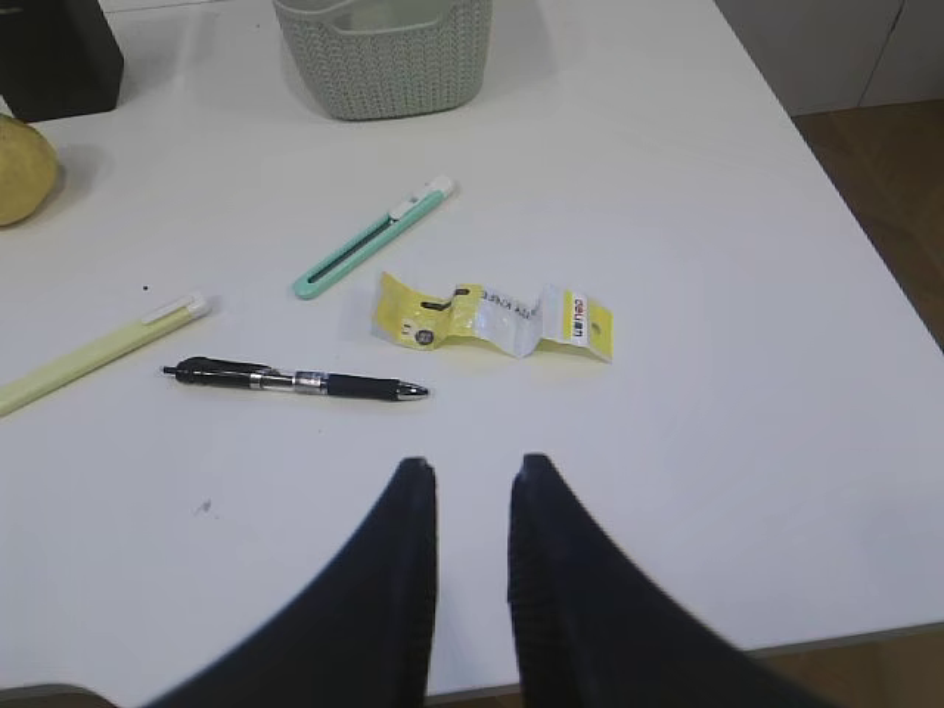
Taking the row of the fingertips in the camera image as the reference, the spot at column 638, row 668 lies below it.
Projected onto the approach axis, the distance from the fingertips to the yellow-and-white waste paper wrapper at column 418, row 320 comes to 11.0 in.
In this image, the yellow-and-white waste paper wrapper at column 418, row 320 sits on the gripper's left.
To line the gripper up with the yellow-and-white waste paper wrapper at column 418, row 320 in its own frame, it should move 0.9 in to the left and 3.8 in down.
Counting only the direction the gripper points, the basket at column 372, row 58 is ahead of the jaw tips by 16.4 in.
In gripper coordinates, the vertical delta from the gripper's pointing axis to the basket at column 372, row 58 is 1.4 in up.
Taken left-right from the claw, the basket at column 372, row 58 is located 2.2 in to the left.
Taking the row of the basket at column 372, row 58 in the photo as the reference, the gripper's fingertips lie below it.
